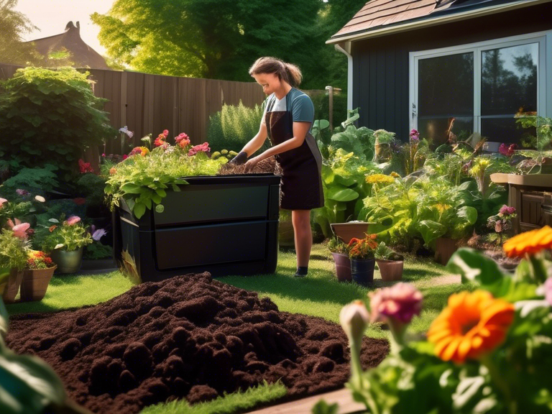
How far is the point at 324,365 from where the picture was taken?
2932 mm

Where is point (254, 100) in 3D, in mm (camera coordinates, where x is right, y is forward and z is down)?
(-445, 13798, -2217)

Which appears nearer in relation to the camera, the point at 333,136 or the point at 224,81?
the point at 333,136

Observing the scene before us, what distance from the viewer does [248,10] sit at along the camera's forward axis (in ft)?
74.5

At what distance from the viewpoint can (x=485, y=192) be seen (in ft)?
21.3

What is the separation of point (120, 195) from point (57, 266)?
3.35 ft

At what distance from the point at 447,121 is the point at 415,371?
8.06m

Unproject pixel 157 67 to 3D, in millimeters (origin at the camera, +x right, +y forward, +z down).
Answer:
(-4738, 26275, -5574)

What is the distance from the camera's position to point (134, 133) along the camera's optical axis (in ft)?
35.4

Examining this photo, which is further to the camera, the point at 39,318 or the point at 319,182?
the point at 319,182

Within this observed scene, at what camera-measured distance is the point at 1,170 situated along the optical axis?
6744 mm

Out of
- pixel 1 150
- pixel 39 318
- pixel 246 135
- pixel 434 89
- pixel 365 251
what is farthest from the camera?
pixel 246 135

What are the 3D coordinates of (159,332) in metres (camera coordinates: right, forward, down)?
(-0.51, 2.87, 0.55)

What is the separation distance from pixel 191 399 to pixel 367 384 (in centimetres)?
156

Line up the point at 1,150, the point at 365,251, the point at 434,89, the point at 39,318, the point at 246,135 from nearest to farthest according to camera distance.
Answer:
the point at 39,318, the point at 365,251, the point at 1,150, the point at 434,89, the point at 246,135

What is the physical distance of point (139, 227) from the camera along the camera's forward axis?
491 centimetres

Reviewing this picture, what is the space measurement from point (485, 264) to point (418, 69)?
322 inches

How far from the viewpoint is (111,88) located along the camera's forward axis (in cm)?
1041

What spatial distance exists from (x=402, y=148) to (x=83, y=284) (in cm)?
470

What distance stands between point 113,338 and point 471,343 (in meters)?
2.42

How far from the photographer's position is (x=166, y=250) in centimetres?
502

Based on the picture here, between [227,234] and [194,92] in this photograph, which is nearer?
[227,234]

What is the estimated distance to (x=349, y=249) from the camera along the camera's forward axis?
17.1ft
